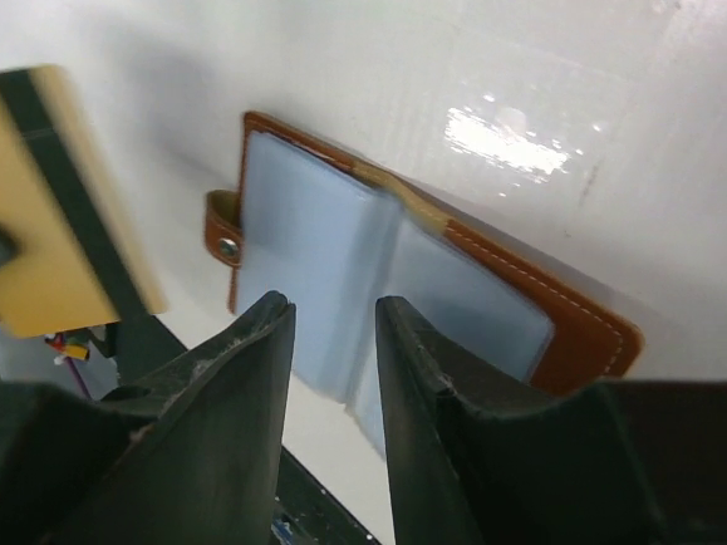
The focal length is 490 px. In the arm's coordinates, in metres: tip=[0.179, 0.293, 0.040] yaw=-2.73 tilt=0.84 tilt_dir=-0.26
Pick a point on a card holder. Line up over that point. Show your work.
Card holder: pixel (322, 227)
Spot straight below the gripper: (384, 273)
Error right in the image ≈ -0.028 m
Error up in the image ≈ 0.010 m
Image right, in the arm's axes = (cos(yaw), sin(yaw)) = (cos(-2.73), sin(-2.73)) = (-0.916, -0.400)
Image up, in the arm's axes = (-sin(yaw), cos(yaw)) = (0.400, -0.916)
Move = error right · image right + error up · image up = -0.028 · (-0.916, -0.400) + 0.010 · (0.400, -0.916) = (0.030, 0.002) m
New position = tip + move = (0.179, 0.293) + (0.030, 0.002) = (0.209, 0.295) m
Length of the move = √(0.030² + 0.002²) = 0.030 m
Already lined up (within 0.02 m)? 0.030 ≥ 0.02, so no
